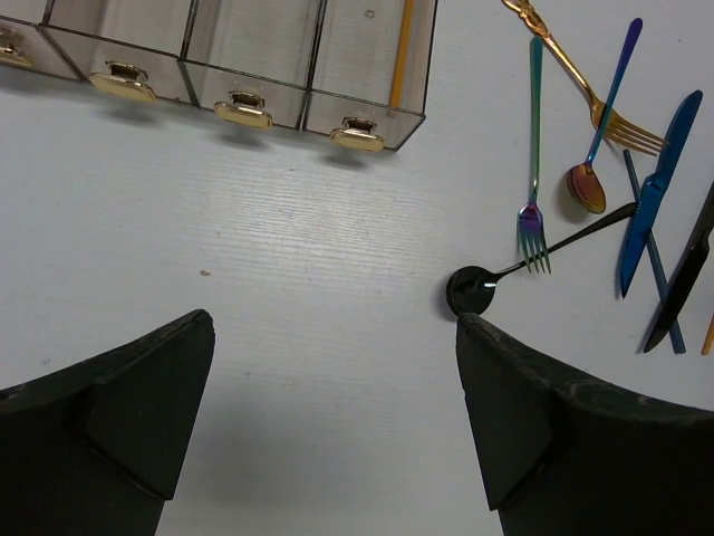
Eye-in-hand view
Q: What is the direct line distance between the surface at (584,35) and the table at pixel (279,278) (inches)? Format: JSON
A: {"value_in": 13.8}
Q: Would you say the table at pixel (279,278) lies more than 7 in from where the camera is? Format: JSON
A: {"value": true}
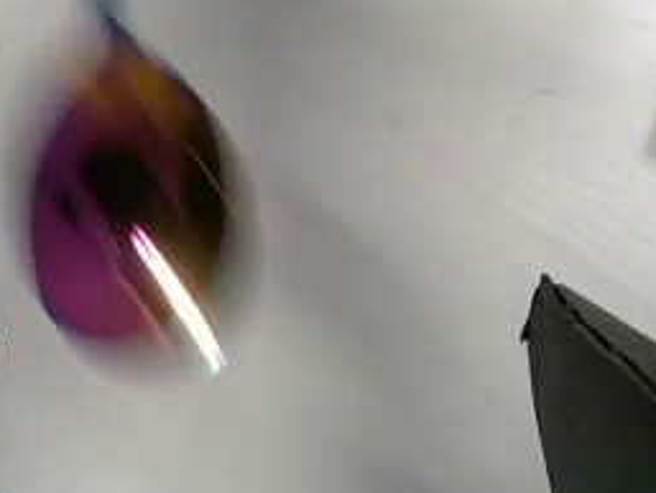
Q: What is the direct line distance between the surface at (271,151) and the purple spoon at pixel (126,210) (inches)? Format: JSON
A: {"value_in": 6.6}
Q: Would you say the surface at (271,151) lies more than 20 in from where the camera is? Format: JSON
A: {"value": false}
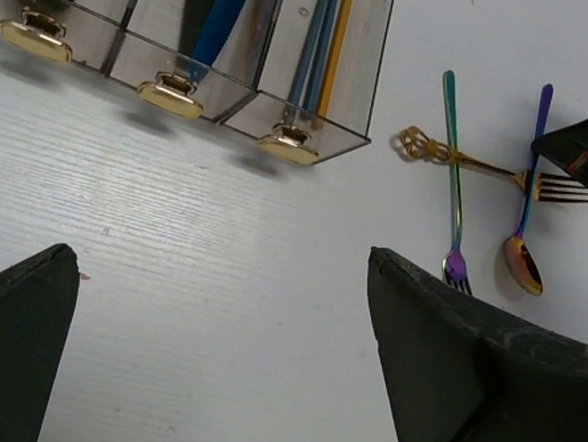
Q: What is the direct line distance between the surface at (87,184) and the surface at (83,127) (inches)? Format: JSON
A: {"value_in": 1.4}
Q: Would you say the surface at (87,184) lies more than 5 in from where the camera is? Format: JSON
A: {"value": true}
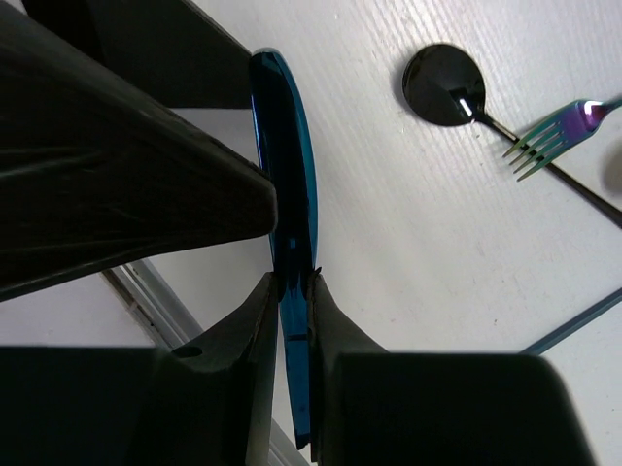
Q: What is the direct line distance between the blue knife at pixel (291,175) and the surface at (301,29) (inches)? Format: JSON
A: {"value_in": 5.4}
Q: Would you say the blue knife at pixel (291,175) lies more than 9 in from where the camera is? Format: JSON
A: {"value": false}
